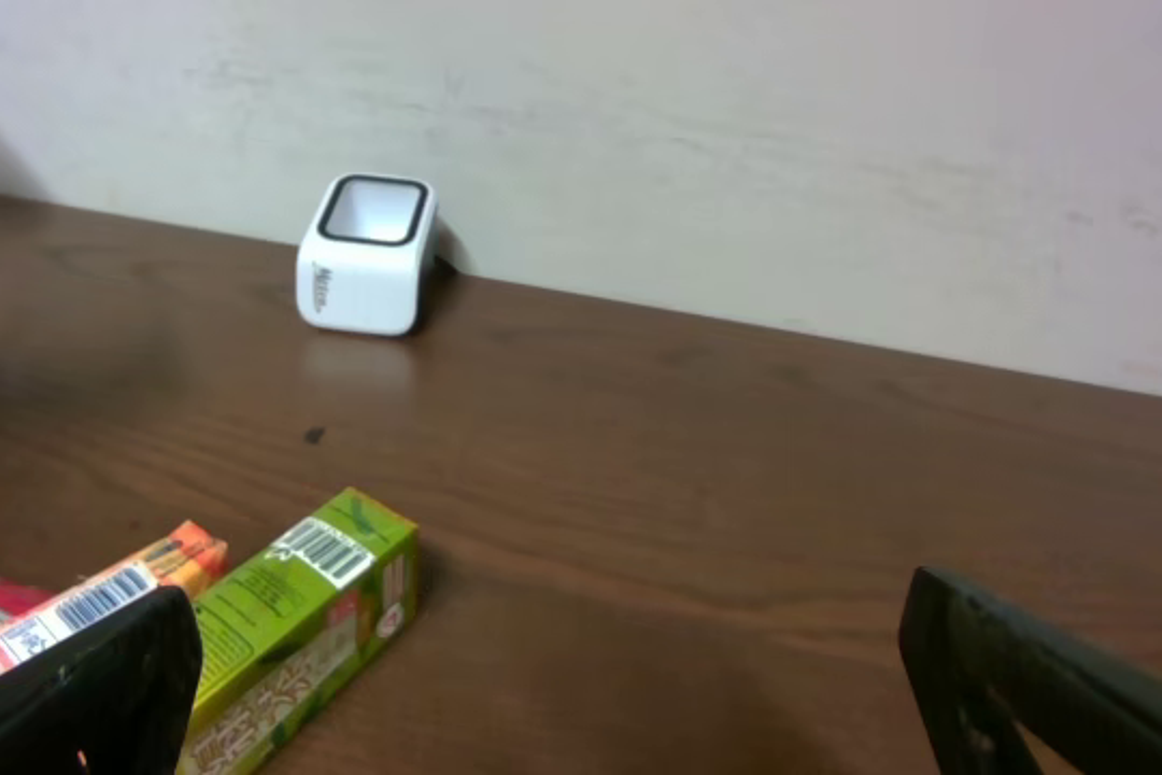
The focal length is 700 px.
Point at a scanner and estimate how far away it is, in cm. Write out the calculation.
Pixel: (366, 255)
Opposite edges: (303, 245), (431, 261)
Size in the image = sqrt((431 - 303)**2 + (261 - 245)**2) = 129 px
True size ~ 8.8 cm
Distance = focal length * true size / size in the image = 700 * 8.8 / 129 = 47.8 cm
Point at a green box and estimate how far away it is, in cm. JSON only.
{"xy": [293, 614], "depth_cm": 22.0}
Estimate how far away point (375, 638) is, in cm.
26.7
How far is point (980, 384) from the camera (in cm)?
52.9
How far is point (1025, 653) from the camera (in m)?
0.073
